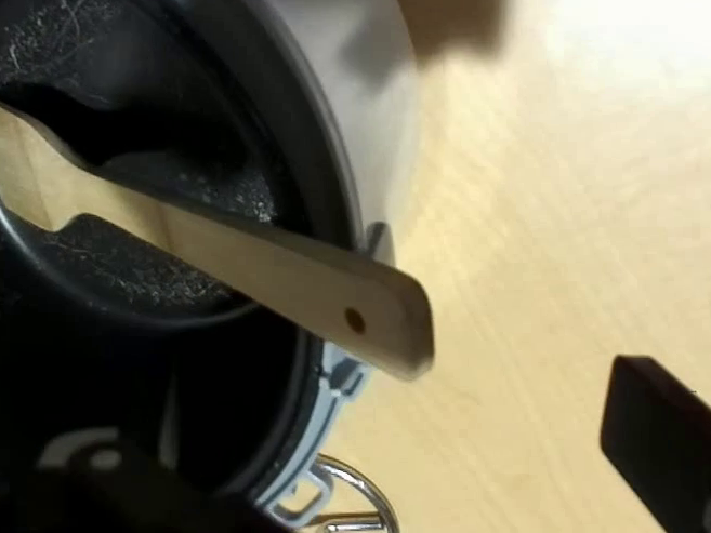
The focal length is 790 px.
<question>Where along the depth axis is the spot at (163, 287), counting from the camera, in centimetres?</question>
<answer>41.4 centimetres</answer>
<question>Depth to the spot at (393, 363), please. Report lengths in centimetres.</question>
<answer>19.8 centimetres</answer>
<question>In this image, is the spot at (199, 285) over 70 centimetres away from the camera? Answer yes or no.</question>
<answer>No</answer>
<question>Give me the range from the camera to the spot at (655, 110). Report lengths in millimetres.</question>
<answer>415 millimetres</answer>
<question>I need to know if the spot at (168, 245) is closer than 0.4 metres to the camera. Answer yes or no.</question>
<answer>Yes</answer>
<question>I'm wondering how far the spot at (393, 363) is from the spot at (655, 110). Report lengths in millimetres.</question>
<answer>274 millimetres</answer>
